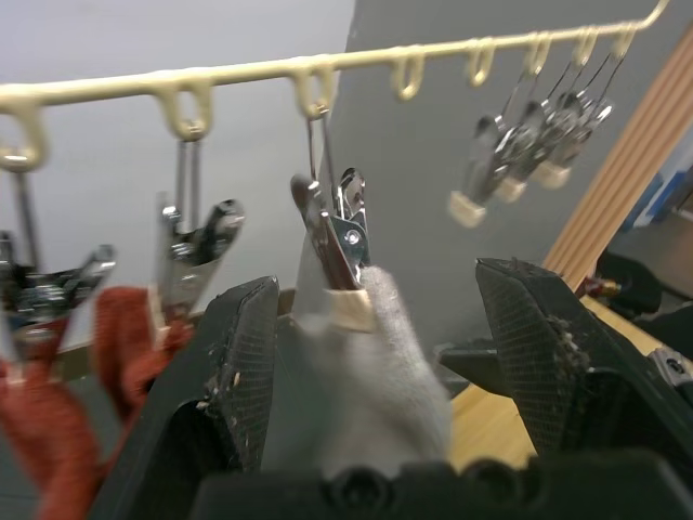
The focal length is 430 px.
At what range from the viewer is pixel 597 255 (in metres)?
0.437

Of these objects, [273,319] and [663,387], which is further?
[273,319]

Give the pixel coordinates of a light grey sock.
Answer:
(364, 374)

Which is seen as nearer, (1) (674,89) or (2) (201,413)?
(2) (201,413)

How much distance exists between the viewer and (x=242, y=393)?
7.3 centimetres

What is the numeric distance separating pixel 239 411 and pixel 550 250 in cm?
46.1

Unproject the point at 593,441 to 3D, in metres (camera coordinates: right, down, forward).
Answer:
(0.039, 0.030, 0.067)

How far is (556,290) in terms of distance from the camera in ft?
0.260

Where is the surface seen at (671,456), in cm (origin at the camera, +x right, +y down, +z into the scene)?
(4.5, 2.8, 5.9)

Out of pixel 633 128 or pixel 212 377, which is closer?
pixel 212 377

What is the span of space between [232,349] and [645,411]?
64mm

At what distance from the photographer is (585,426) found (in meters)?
0.067

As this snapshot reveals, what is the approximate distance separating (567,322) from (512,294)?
0.62 inches

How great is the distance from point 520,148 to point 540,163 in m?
0.021

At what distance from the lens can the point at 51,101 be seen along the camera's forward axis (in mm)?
122

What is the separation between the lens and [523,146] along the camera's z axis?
0.204 m

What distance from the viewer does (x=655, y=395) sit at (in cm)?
6.1

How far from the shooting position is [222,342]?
0.240 feet
